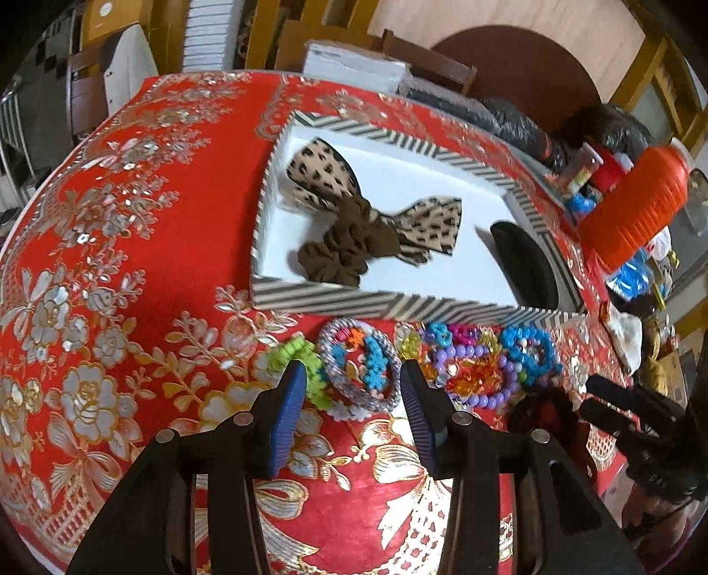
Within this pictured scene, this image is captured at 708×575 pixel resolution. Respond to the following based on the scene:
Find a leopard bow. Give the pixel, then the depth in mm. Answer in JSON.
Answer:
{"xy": [322, 176], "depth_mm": 181}

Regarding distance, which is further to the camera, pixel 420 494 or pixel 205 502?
pixel 420 494

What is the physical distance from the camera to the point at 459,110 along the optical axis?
1.946 feet

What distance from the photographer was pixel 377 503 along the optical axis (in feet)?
0.393

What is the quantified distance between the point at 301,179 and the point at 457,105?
681 millimetres

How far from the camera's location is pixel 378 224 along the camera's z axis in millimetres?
193

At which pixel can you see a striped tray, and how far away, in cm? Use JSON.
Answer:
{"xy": [309, 301], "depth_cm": 15.1}

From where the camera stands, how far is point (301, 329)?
16.3 centimetres

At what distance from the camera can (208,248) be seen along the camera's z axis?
17.2 cm

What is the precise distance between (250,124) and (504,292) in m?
0.353

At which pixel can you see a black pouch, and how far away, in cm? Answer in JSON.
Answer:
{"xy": [526, 261], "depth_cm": 23.1}

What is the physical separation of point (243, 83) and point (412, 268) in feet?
1.543

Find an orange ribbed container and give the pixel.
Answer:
[632,207]

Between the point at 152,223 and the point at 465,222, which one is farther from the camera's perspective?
the point at 465,222

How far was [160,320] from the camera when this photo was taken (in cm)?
13.6

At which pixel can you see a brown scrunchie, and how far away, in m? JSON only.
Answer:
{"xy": [349, 247], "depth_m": 0.164}

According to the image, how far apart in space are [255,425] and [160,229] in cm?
17.7

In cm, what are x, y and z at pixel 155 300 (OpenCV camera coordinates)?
(-12.8, 0.3, 14.0)

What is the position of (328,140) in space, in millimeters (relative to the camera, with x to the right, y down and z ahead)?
(-30, -179, 274)

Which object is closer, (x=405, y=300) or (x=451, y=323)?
(x=405, y=300)

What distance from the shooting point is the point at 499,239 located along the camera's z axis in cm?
25.5

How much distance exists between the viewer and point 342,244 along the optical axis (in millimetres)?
161
